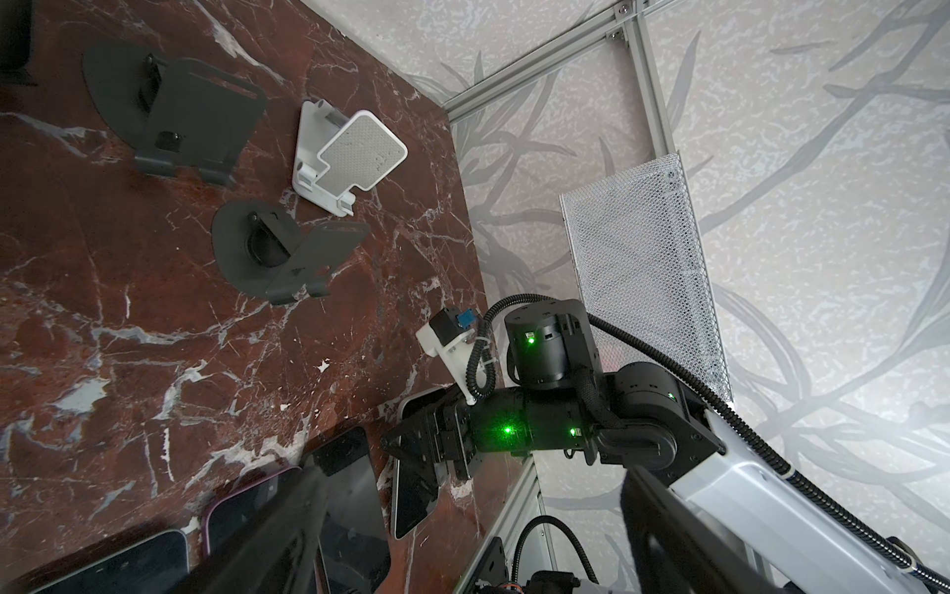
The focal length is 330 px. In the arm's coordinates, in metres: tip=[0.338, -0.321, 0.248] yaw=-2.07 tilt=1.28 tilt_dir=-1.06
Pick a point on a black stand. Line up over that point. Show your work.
Black stand: at (183, 110)
Going straight down, the gripper lands at: (123, 488)
Gap right in the image ~ -0.063 m, ignoring height (the point only appears right of the landing spot because of the viewpoint)
Gap up in the image ~ 0.205 m
Image right, in the arm's axes = (cos(yaw), sin(yaw)) = (cos(-2.07), sin(-2.07)) = (-0.479, -0.878)
Image up, in the arm's axes = (-sin(yaw), cos(yaw)) = (0.878, -0.479)
Move = gap right * image right + gap up * image up = -0.063 * (-0.479, -0.878) + 0.205 * (0.878, -0.479) = (0.210, -0.043) m
New position = tip + move = (0.338, -0.321) + (0.210, -0.043) = (0.548, -0.364) m
Length of the move = sqrt(0.210**2 + (-0.043)**2) = 0.214 m
Already lined up (within 0.02 m)? 0.214 >= 0.02, so no
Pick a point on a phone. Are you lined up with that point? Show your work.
Phone: at (354, 560)
Going straight down, the gripper lands at: (123, 488)
Gap right in the image ~ 0.183 m
Gap up in the image ~ -0.057 m
Image right, in the arm's axes = (cos(yaw), sin(yaw)) = (cos(-2.07), sin(-2.07)) = (-0.479, -0.878)
Image up, in the arm's axes = (-sin(yaw), cos(yaw)) = (0.878, -0.479)
Move = gap right * image right + gap up * image up = 0.183 * (-0.479, -0.878) + (-0.057) * (0.878, -0.479) = (-0.138, -0.133) m
New position = tip + move = (0.338, -0.321) + (-0.138, -0.133) = (0.200, -0.454) m
Length of the move = sqrt((-0.138)**2 + (-0.133)**2) = 0.192 m
Lined up (within 0.02 m)? 0.192 >= 0.02, so no
